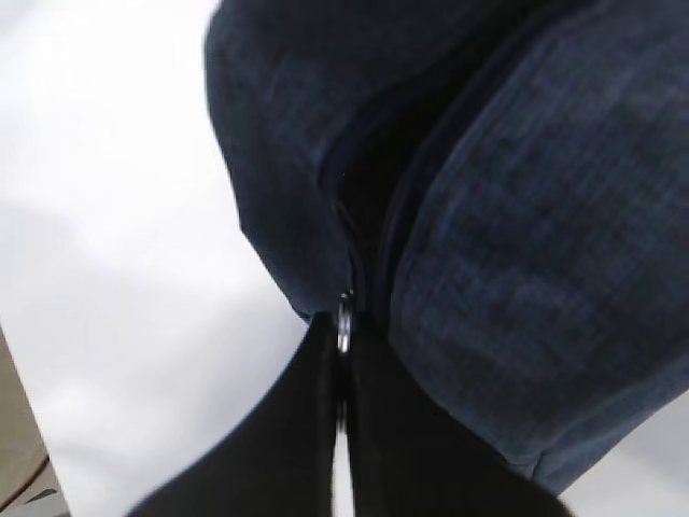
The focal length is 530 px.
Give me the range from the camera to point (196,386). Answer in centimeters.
Point (196,386) has a depth from the camera of 26 centimeters.

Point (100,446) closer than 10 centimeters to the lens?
No

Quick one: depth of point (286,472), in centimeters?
The range from the camera to point (286,472) is 6 centimeters.

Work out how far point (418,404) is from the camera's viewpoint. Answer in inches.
Point (418,404) lies at roughly 3 inches from the camera.

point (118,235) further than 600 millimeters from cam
No

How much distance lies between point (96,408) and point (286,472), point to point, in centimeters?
Point (96,408) and point (286,472) are 23 centimeters apart.

